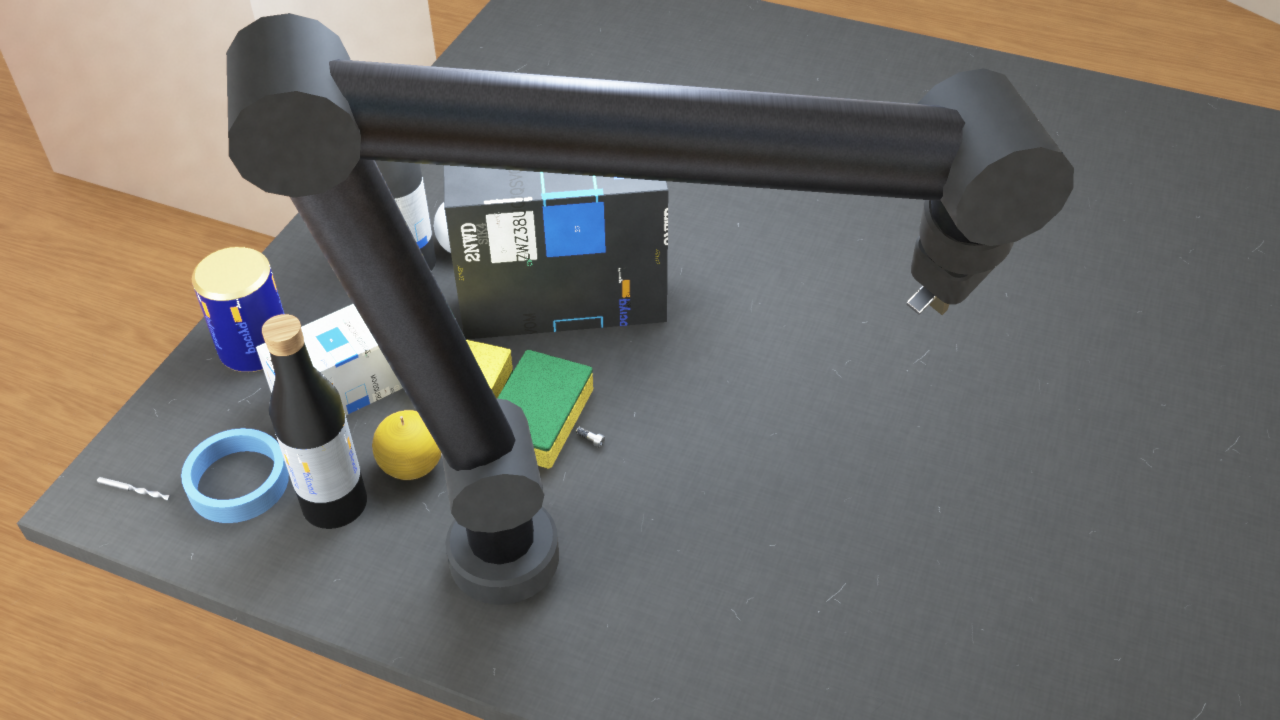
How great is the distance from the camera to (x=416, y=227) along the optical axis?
4.391 feet

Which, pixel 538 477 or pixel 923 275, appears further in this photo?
pixel 538 477

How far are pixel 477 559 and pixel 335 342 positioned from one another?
0.271m

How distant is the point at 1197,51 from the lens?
2.924m

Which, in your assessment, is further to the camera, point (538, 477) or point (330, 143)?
point (538, 477)

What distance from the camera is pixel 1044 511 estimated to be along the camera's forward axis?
1170 mm

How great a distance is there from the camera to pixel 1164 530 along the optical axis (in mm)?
1155

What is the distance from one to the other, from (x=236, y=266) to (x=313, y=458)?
25.7 centimetres

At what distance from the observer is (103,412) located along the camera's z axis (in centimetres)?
221.0

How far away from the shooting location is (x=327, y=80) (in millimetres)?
726

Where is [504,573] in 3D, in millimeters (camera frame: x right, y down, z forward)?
(-115, 181, 1088)

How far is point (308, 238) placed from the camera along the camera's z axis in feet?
4.699

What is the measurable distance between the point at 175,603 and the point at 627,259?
1.081 m

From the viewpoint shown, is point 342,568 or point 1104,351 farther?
point 1104,351

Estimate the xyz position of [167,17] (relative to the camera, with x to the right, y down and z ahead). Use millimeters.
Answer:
(-809, -586, 2192)

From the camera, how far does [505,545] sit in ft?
3.530

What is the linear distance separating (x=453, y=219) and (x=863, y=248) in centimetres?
47.2
